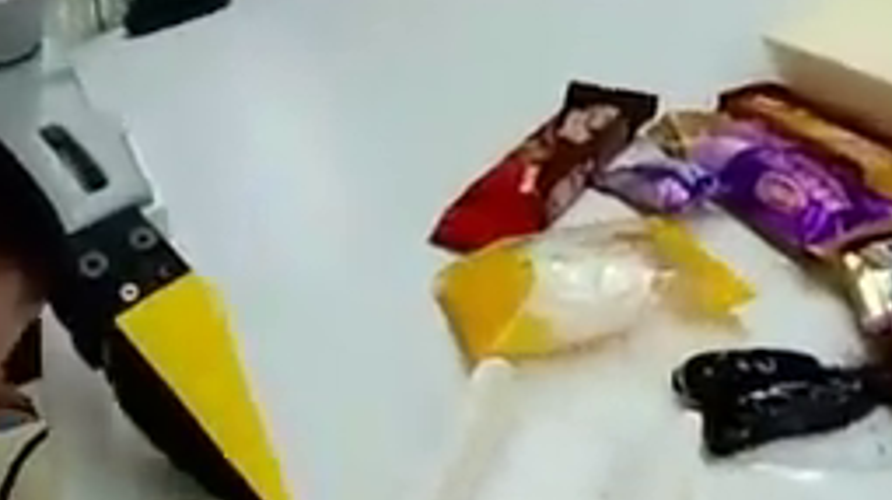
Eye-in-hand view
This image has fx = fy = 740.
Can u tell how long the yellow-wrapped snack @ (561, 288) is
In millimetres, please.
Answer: 72 mm
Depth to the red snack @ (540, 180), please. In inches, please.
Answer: 8.9 in
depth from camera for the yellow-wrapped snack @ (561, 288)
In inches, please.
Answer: 7.1 in
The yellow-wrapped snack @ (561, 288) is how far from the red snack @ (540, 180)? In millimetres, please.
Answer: 57 mm
